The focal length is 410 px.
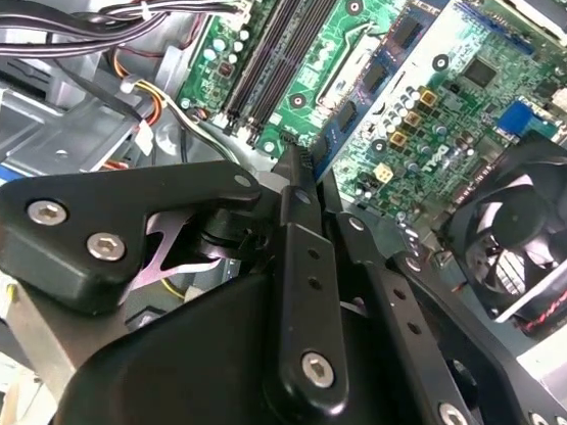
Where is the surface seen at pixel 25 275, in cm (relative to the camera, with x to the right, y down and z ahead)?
(-4.6, 1.1, 7.0)

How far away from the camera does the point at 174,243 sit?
10.9 cm

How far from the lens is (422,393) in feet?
0.234

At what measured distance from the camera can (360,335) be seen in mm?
90

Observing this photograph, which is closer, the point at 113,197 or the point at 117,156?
the point at 113,197

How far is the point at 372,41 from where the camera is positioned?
0.909 feet

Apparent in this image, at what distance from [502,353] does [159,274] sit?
8.6 centimetres

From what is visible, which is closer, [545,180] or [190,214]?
[190,214]

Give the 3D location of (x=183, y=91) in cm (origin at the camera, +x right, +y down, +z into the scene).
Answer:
(-7.5, -9.1, 29.9)

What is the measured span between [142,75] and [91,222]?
0.261m

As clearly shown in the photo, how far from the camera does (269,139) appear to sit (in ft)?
1.047

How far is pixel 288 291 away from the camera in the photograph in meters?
0.080

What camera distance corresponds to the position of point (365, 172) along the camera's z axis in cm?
33.5

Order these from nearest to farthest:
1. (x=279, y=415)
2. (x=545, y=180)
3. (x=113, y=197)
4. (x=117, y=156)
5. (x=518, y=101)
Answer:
(x=279, y=415), (x=113, y=197), (x=545, y=180), (x=117, y=156), (x=518, y=101)

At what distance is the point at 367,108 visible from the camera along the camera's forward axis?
0.143 metres

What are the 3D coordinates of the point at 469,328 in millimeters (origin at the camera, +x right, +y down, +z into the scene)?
(48, 30, 106)

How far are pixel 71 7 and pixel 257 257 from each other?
0.918 ft

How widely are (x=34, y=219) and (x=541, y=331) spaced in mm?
244

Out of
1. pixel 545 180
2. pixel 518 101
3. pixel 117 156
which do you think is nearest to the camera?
pixel 545 180

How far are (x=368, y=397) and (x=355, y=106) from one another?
0.351 ft

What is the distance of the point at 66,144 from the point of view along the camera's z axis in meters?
0.202

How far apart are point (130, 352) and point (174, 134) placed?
0.285 m
